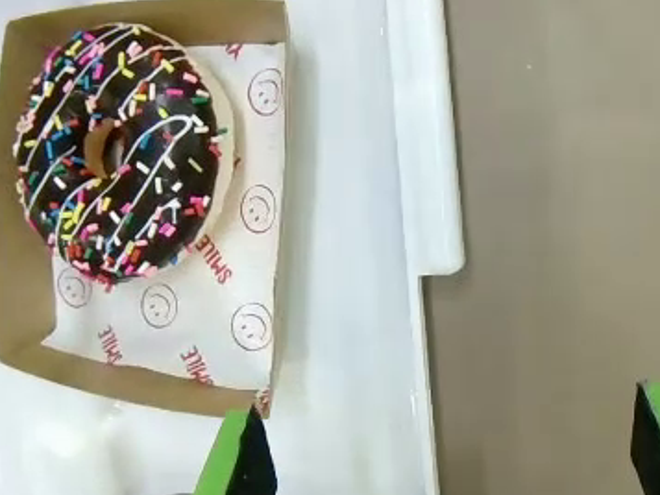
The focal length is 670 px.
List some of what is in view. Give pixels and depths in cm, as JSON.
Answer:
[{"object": "chocolate sprinkle donut", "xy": [117, 152], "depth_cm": 22.8}]

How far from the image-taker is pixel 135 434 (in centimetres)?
28.2

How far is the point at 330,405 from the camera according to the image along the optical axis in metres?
0.253

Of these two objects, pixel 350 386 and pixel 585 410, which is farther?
pixel 350 386

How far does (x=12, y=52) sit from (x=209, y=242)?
11.6cm

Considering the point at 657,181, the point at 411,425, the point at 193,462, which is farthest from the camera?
the point at 193,462

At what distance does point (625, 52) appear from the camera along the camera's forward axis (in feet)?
0.699

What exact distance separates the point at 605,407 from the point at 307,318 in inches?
4.56

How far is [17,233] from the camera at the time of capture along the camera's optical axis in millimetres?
264

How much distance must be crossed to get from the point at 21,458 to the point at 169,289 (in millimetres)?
136

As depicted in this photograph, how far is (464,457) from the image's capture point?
0.244 m

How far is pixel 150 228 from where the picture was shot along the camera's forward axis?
0.741 ft

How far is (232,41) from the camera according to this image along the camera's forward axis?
0.804 ft

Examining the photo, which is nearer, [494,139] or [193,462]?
[494,139]

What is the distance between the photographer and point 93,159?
0.231 m

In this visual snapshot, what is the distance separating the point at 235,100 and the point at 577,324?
15.3 centimetres

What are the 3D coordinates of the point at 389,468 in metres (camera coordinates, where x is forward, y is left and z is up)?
(0.247, -0.021, -0.085)

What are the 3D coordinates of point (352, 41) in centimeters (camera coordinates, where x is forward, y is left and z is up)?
(23.6, -0.7, 7.5)
